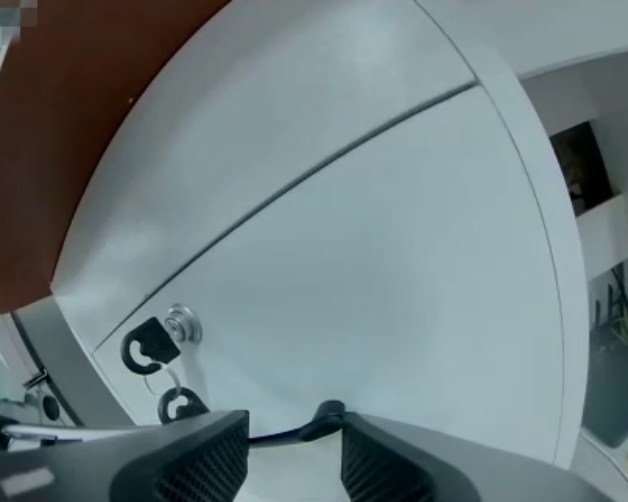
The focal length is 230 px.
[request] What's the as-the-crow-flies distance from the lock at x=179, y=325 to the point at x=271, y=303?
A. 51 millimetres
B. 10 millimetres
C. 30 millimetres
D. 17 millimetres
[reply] A
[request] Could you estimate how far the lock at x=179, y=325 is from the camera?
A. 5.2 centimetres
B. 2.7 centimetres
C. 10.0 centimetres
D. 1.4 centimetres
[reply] C
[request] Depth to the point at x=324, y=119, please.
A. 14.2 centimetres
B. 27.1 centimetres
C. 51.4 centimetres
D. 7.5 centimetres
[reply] D
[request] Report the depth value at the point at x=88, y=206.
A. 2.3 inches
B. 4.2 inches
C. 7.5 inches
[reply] B
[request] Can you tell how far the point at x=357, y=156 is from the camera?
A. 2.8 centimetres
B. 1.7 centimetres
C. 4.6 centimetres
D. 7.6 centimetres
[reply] D
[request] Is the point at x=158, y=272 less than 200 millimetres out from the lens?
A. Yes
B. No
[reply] A
